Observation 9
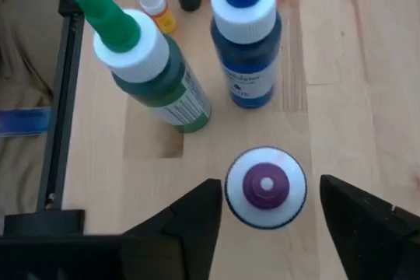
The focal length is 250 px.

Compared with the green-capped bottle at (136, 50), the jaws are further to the right in the image.
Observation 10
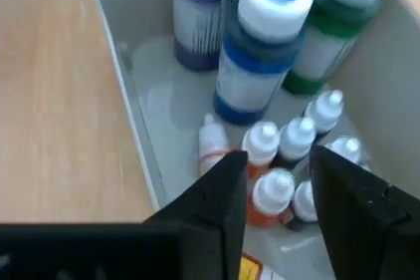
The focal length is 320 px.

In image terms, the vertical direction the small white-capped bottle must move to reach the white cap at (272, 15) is up.
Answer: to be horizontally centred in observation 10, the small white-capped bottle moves left.
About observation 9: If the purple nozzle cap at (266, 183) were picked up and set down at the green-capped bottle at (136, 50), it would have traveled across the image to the left.
